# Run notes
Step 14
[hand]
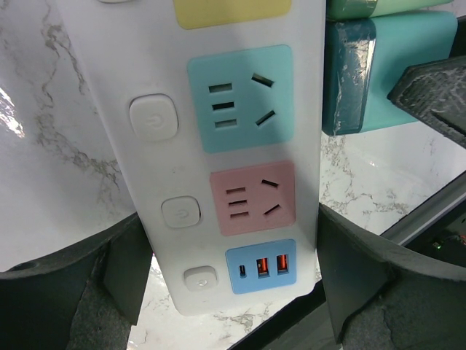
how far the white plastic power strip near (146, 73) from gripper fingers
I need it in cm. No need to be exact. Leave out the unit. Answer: 8
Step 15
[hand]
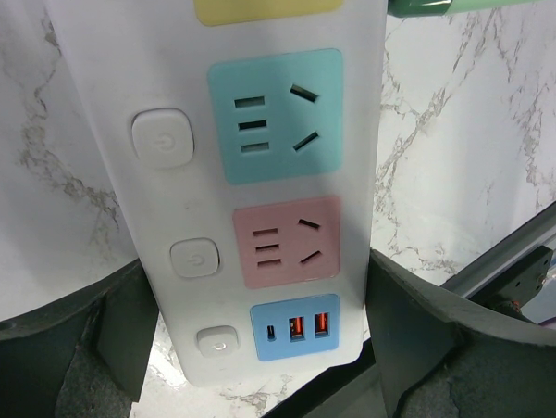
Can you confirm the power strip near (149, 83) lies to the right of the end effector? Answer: No
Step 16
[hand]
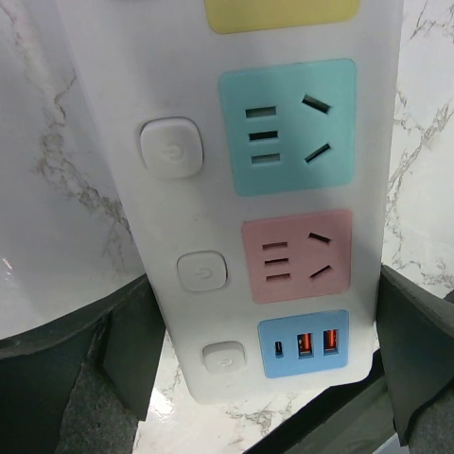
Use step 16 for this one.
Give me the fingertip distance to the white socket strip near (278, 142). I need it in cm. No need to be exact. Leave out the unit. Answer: 7
